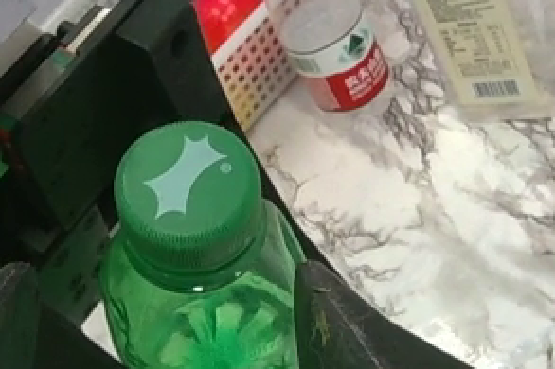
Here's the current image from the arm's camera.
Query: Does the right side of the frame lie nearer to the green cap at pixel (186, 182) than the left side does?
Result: no
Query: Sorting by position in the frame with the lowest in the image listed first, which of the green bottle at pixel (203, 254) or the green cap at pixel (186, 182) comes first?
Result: the green bottle
